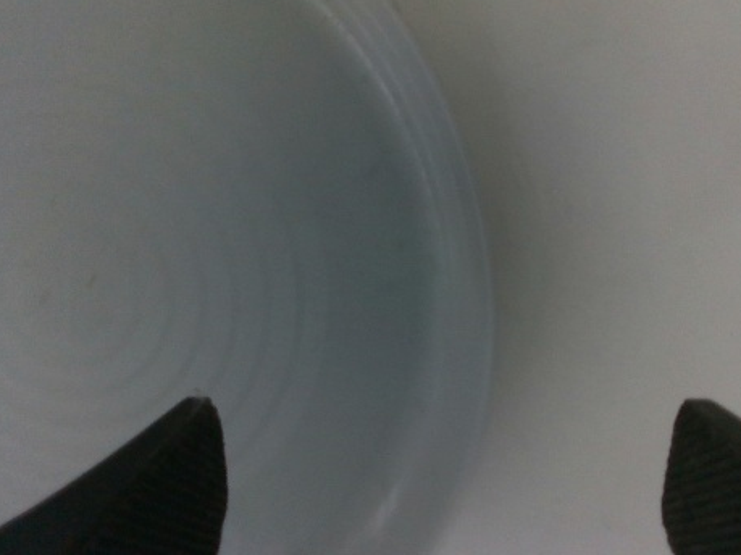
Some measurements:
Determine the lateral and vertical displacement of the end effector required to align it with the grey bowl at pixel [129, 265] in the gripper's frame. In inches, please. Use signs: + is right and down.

(-2.8, -0.4)

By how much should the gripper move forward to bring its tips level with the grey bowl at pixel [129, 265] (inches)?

2.3

